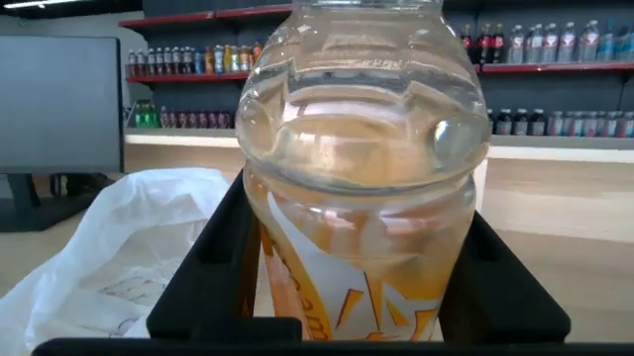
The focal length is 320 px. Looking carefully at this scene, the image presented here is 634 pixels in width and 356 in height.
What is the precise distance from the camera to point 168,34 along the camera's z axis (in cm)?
227.0

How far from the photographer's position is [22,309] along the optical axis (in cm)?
35.8

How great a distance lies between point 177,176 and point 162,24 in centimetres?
207.9

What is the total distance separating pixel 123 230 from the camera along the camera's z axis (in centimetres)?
52.8

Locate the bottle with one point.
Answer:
[362, 198]

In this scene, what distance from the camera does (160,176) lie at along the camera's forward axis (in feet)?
1.808

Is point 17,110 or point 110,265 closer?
point 110,265

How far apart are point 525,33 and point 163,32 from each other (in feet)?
7.561

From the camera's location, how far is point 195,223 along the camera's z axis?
1.922 ft

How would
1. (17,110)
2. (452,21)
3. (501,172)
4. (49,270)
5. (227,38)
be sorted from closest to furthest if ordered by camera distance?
(49,270)
(501,172)
(17,110)
(452,21)
(227,38)

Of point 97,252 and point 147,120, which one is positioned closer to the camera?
point 97,252

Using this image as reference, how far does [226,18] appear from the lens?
2055mm

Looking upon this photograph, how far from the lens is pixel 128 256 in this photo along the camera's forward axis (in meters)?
0.515

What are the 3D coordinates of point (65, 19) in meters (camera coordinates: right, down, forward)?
(-2.034, -1.304, 2.611)

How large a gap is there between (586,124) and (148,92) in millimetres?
2800

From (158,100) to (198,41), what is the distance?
53.1 cm

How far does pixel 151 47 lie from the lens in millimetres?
2323

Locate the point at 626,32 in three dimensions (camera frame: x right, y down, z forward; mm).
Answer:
(1612, -763, 1667)
